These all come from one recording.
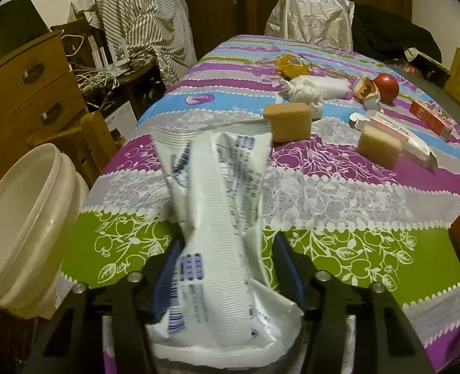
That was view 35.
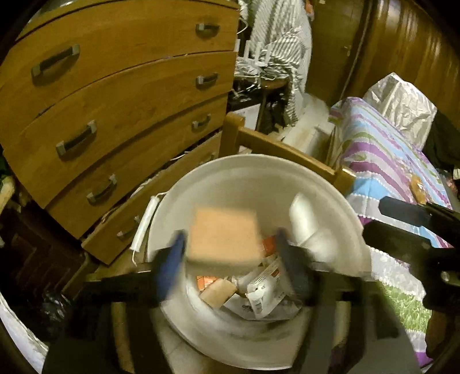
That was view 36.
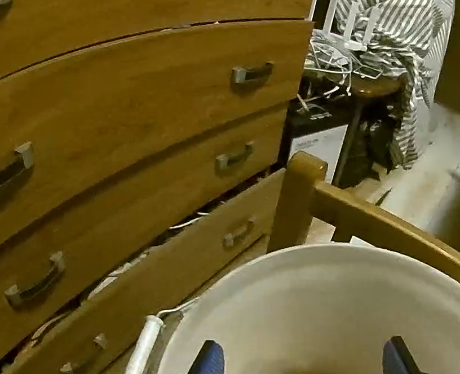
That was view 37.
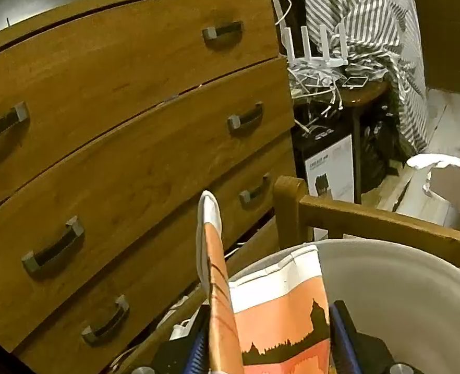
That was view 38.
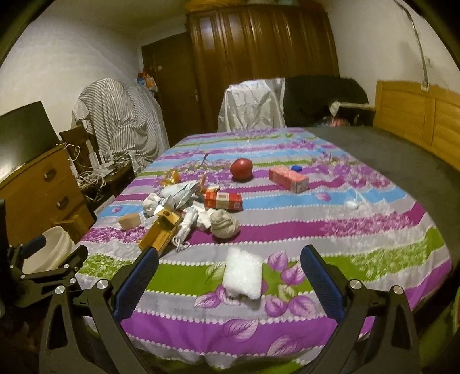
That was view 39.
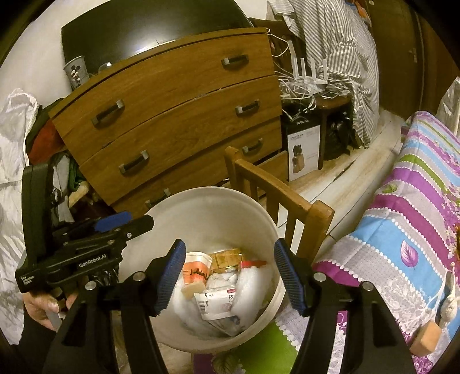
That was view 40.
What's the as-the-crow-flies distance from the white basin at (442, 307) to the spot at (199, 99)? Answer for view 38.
49.8 cm
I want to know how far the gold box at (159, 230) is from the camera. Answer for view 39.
32.3 cm
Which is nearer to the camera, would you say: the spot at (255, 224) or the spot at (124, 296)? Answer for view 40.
the spot at (124, 296)
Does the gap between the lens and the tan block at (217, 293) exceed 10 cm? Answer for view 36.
yes
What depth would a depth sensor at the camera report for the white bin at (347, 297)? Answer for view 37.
24.2 cm
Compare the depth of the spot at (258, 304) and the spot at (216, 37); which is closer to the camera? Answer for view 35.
the spot at (258, 304)
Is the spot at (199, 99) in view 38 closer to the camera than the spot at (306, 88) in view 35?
no
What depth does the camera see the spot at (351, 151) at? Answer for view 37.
104.4 cm
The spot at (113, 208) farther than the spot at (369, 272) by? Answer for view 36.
33.8 cm
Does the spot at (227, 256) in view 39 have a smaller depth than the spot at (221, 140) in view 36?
yes
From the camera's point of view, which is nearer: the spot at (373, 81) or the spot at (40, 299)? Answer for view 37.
the spot at (40, 299)
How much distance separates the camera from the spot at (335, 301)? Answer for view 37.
24.5 cm
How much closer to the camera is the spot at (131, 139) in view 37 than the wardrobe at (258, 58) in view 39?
118.8 cm
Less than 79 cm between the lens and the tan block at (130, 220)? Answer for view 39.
yes
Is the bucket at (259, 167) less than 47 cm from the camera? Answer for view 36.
yes
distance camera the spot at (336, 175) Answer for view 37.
105.1 cm
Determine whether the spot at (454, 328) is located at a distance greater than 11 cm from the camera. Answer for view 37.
yes
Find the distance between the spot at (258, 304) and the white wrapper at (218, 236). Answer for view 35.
3.5 cm
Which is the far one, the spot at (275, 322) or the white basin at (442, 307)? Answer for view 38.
the white basin at (442, 307)
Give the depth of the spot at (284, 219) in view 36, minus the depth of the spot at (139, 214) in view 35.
14.7 cm
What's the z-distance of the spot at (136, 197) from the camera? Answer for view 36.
52.4 cm
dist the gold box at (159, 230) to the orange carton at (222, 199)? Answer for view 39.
15.7 cm
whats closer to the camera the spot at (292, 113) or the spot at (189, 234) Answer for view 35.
the spot at (189, 234)
